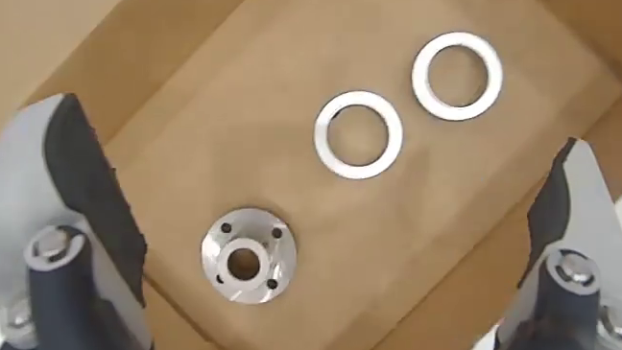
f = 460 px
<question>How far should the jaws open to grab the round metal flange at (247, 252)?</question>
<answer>5.6cm</answer>
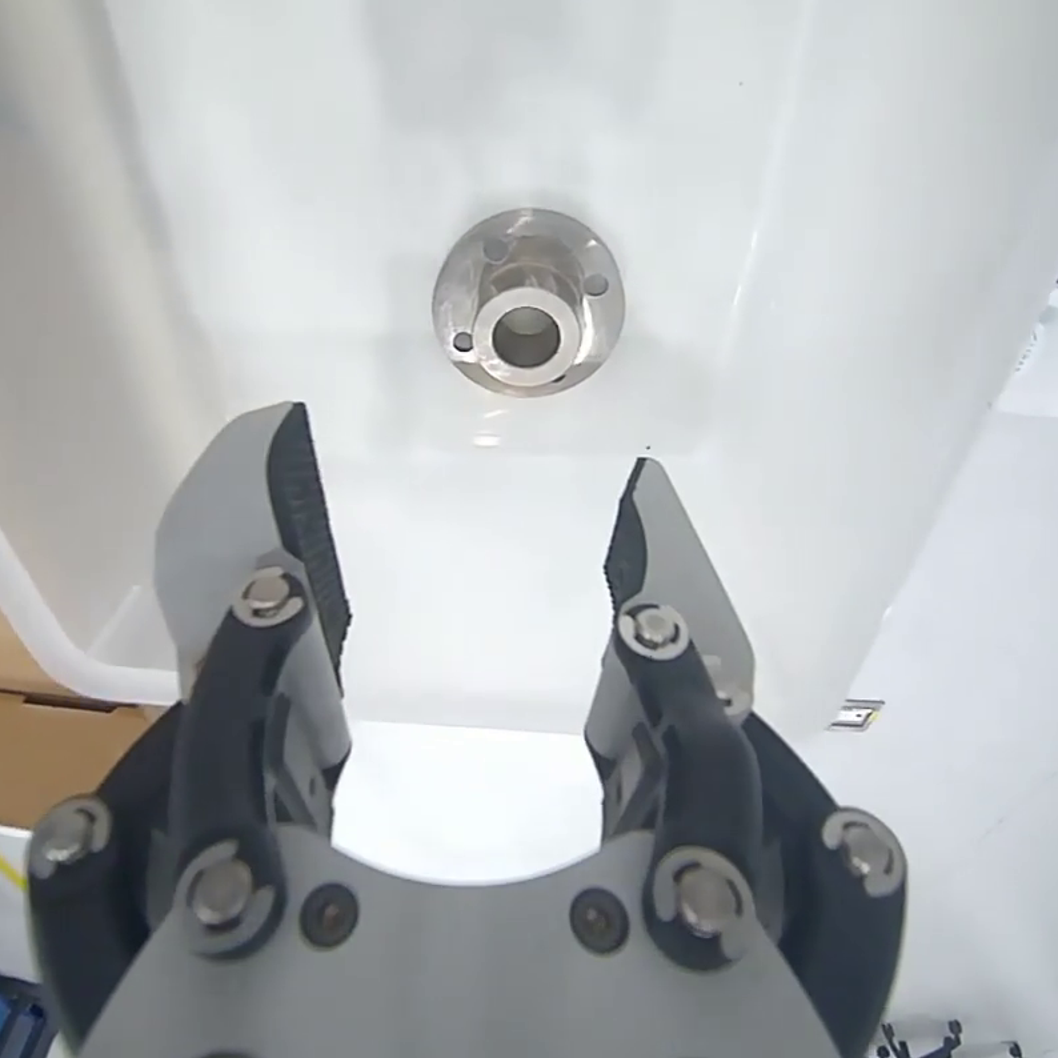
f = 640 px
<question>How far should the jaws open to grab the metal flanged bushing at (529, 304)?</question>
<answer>5.5cm</answer>
